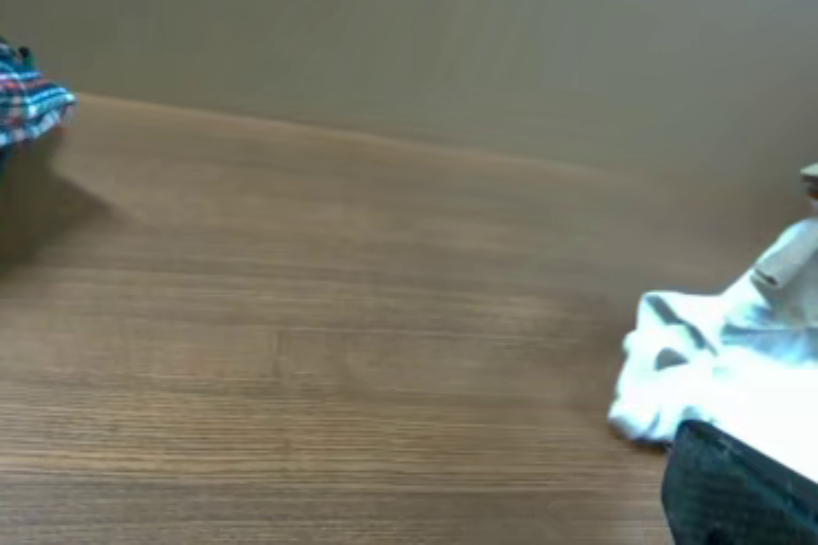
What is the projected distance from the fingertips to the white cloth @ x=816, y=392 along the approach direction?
24.1 cm.
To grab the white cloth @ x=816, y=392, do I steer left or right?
Right.
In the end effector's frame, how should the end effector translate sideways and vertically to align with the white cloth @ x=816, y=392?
Right: 27.6 cm; down: 19.8 cm.
